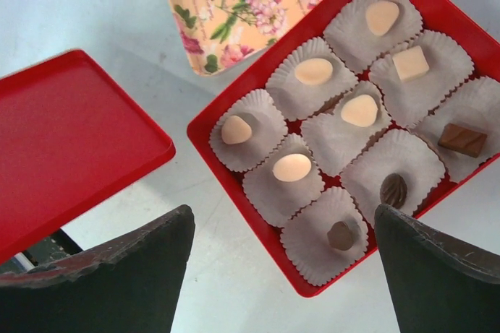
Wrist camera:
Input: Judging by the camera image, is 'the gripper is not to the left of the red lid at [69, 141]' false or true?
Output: True.
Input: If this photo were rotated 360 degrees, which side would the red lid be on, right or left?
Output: Left.
